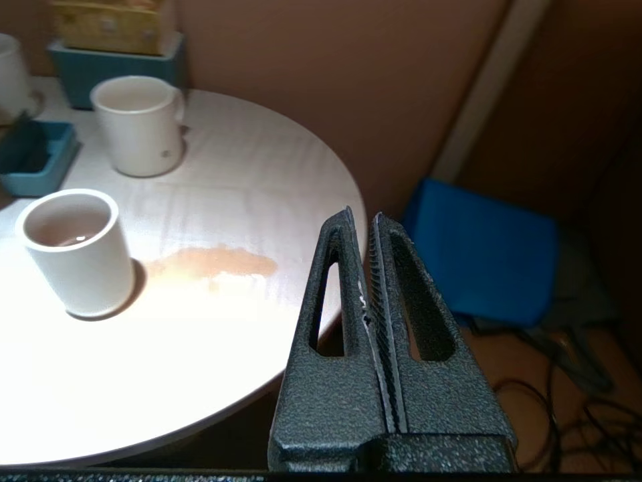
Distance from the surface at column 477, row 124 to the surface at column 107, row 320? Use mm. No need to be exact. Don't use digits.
Six hundred ninety-eight millimetres
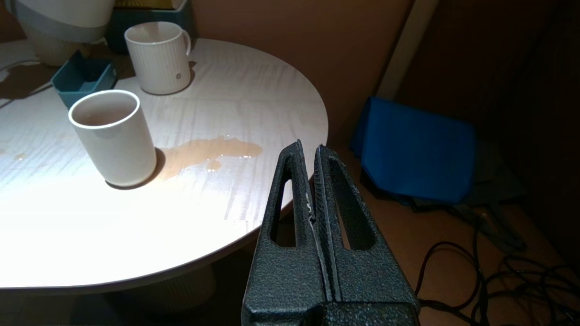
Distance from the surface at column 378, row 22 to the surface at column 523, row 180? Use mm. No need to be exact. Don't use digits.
Five hundred twenty-two millimetres
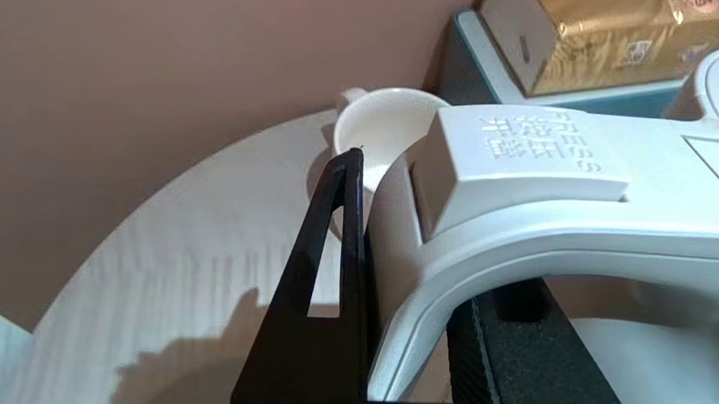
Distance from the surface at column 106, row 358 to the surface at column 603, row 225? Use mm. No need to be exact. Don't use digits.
Three hundred forty-eight millimetres
